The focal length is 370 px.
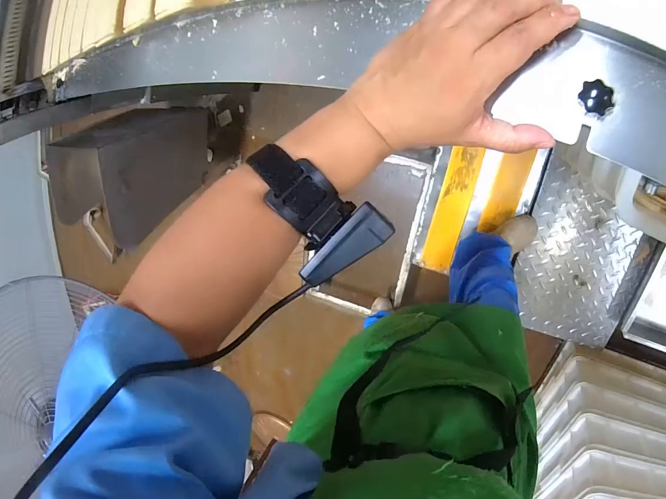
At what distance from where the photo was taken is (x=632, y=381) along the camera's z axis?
0.849 metres

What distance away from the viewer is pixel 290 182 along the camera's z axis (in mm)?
217

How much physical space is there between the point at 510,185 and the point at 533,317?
0.455 metres

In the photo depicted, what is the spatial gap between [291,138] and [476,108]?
0.375ft

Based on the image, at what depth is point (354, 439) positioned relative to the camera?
0.345 metres

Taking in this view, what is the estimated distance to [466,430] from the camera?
1.114 ft

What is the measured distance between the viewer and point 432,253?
1.143 metres

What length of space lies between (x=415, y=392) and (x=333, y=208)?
28.9 centimetres

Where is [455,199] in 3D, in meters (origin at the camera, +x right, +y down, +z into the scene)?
(0.360, -0.155, 1.042)

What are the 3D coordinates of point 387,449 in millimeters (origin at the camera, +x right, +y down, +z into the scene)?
(48, 196, 318)

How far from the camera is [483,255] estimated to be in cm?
87.9

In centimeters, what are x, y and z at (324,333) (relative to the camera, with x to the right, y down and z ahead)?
(-4.6, 42.1, 181.7)

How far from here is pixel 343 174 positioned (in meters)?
0.226

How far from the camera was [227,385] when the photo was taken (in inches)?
8.93

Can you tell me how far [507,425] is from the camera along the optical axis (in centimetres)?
37.5

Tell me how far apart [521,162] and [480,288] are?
0.429 meters
